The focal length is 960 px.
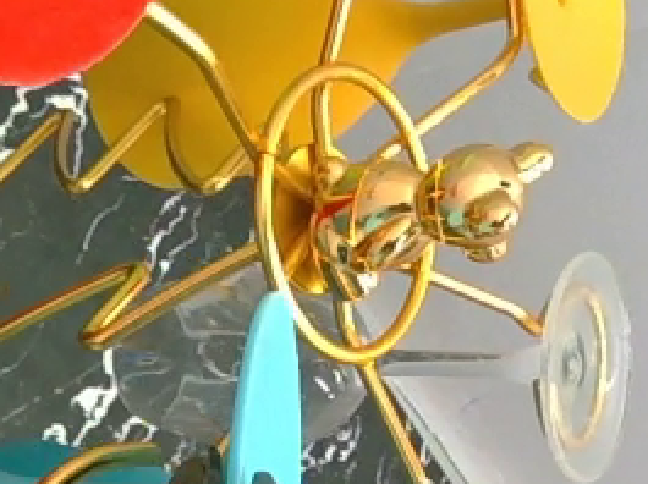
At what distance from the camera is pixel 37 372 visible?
49.3 cm

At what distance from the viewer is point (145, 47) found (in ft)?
1.096

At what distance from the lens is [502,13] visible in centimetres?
29.6

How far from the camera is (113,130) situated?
0.341m

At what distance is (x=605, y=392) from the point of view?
303mm

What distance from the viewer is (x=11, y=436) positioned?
47.6 centimetres

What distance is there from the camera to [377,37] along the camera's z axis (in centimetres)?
31.7

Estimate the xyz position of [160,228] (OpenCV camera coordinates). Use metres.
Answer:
(-0.098, -0.007, 0.573)

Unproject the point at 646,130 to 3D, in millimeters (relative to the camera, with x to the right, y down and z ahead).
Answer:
(178, -60, 560)

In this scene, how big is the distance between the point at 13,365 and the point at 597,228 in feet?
1.202

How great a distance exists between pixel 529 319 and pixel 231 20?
14.0cm

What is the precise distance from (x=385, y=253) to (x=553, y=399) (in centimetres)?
9.8

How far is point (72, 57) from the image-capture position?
13.8cm

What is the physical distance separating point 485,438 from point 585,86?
1.931 feet

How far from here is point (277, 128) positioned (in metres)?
0.198

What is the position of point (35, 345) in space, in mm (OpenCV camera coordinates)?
(-152, 55, 493)
